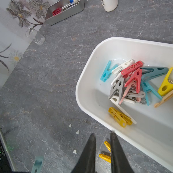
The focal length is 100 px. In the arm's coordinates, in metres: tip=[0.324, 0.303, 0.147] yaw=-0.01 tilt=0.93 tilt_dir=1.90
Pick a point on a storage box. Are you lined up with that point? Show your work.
Storage box: pixel (80, 89)
Where the gripper would land if lowered straight down: (118, 134)
Gap right in the picture ≈ -0.081 m
Gap up in the picture ≈ 0.080 m
Picture right, in the arm's axes = (cos(yaw), sin(yaw)) = (cos(-0.01), sin(-0.01)) = (1.000, -0.010)
Picture up, in the arm's axes = (-sin(yaw), cos(yaw)) = (0.010, 1.000)
Move = gap right × picture right + gap up × picture up = -0.081 × (1.000, -0.010) + 0.080 × (0.010, 1.000) = (-0.080, 0.081) m
New position = tip + move = (0.324, 0.303) + (-0.080, 0.081) = (0.244, 0.384) m
Length of the move = √((-0.080)² + 0.081²) = 0.114 m
Lined up (within 0.02 m)? 0.114 ≥ 0.02, so no
